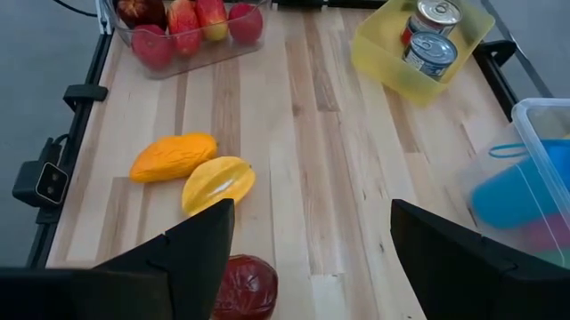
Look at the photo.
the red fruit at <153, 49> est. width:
6 centimetres
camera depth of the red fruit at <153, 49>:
45 centimetres
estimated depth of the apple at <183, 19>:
49 centimetres
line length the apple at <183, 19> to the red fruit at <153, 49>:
8 centimetres
